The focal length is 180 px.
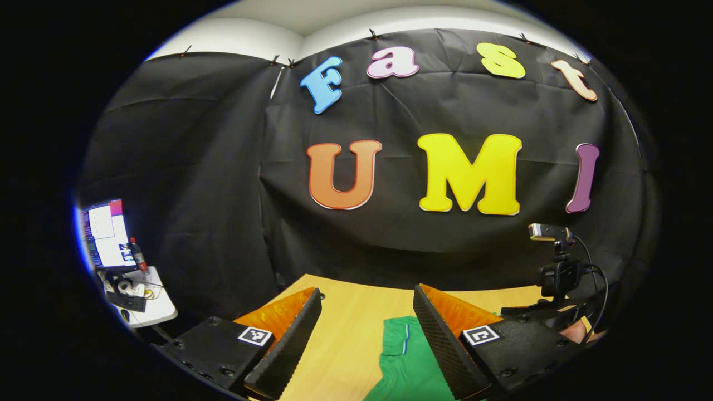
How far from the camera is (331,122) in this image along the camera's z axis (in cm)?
63.2

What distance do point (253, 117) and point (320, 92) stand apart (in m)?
0.327

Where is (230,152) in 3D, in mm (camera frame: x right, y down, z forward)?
(-516, -239, 573)

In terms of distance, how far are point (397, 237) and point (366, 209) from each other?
0.152 metres

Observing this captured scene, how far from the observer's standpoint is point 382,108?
0.556 meters

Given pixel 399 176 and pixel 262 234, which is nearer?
pixel 399 176

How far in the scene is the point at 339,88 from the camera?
23.59 inches

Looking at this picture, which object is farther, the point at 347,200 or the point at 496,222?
the point at 347,200

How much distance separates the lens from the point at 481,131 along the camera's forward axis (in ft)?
1.363

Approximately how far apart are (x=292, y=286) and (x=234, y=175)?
55.8 centimetres

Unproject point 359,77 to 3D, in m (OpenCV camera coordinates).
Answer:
(0.015, -0.589, 0.559)

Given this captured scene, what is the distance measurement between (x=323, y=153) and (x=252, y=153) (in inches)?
13.66

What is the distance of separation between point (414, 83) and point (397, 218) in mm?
563

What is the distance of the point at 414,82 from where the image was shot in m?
0.477

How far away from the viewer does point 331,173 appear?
25.66 inches

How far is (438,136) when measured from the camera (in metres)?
0.487

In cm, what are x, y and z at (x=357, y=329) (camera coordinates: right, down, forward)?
(0.4, 38.4, 36.6)

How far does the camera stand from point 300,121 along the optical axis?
0.663 m

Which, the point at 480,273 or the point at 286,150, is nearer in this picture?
the point at 480,273

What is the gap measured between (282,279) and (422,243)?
2.368ft

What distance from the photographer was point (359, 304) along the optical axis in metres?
0.485
